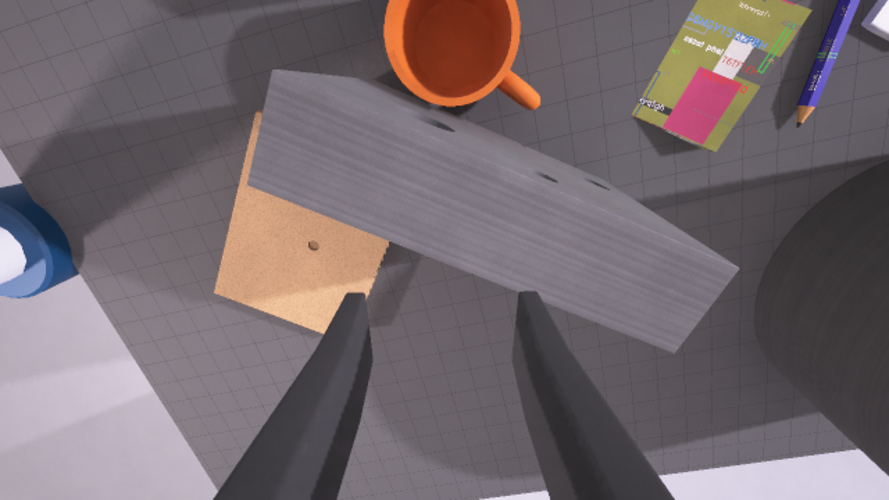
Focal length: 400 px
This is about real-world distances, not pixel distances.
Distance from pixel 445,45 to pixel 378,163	6.6 inches
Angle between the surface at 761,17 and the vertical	74 degrees
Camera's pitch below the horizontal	68 degrees
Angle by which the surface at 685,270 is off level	0 degrees
